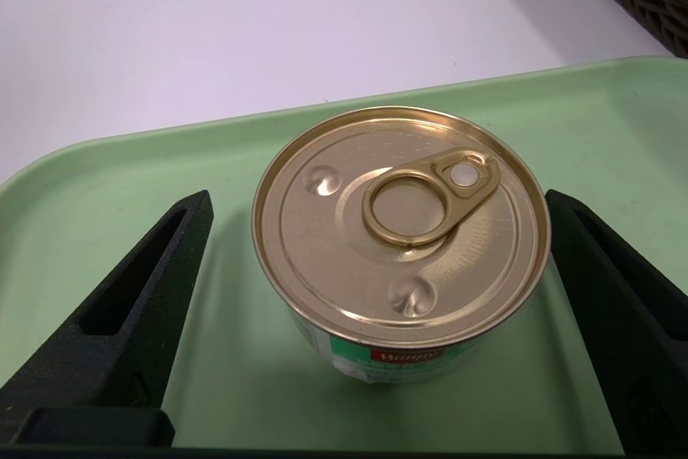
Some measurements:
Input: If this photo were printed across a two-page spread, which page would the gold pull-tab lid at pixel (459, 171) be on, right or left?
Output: Right
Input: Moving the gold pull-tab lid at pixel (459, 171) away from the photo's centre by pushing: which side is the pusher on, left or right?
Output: Left
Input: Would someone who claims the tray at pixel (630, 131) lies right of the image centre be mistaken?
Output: No
